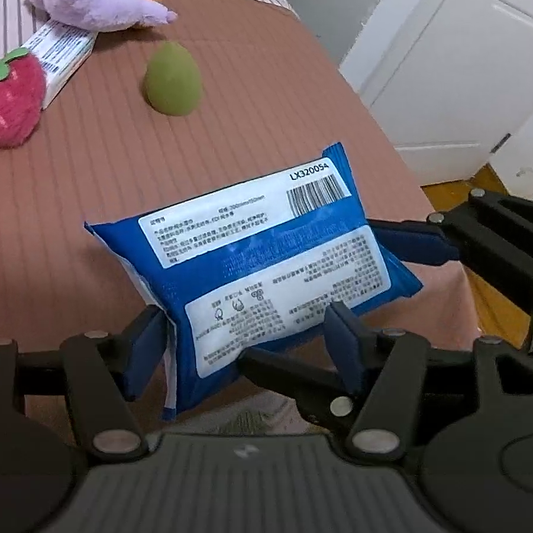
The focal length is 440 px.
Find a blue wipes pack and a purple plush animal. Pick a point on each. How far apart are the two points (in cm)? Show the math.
Blue wipes pack: at (246, 263), depth: about 17.2 cm
Purple plush animal: at (91, 4), depth: about 27.2 cm
Gap in the image plane: about 19.6 cm
Depth gap = 27.2 - 17.2 = 10.0 cm
Distance = sqrt(gap in the image plane^2 + depth gap^2) = sqrt(19.6^2 + 10.0^2) = 22.0 cm
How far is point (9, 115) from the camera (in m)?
0.228
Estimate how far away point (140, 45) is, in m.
0.350
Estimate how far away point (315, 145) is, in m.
0.353
